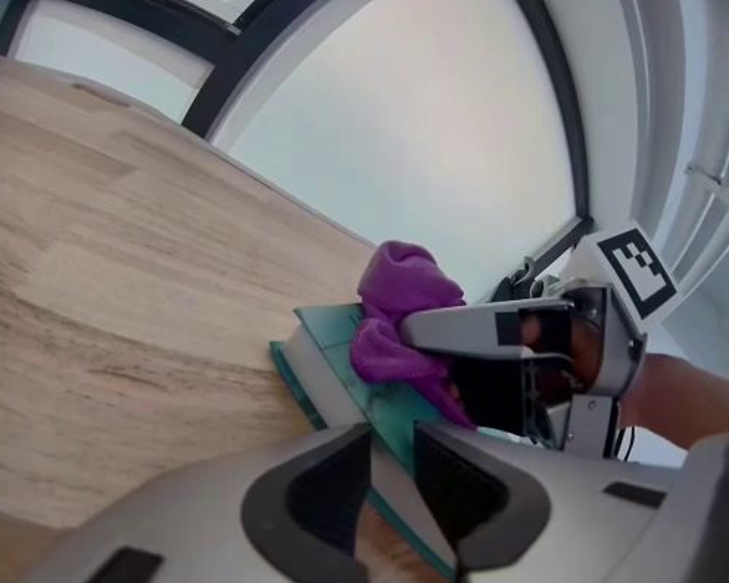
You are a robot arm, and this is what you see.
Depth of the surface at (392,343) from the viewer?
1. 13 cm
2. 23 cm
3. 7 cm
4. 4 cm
1. 13 cm
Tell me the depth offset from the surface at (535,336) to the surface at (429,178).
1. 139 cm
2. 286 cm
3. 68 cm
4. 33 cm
3. 68 cm
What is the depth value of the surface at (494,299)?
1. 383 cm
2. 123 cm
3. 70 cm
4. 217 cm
3. 70 cm
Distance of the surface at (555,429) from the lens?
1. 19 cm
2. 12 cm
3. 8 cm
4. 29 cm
3. 8 cm
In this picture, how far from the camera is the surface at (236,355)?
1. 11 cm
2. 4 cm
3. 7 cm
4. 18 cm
1. 11 cm
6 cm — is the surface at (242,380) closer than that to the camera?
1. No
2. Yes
1. No
